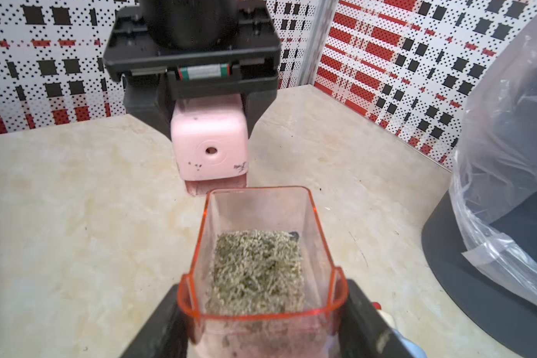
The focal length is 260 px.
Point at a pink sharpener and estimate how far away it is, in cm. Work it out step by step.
Location: (207, 124)
Endpoints: (173, 149), (247, 140)
Span in pixels = √((247 − 173)² + (149 − 140)²) = 75 px
Actual span ≈ 5.2 cm
Distance = focal length × actual span / span in pixels = 260 × 5.2 / 75 = 18.0 cm
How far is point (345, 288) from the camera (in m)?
0.085
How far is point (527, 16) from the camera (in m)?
0.437
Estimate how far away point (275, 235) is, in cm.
13.8
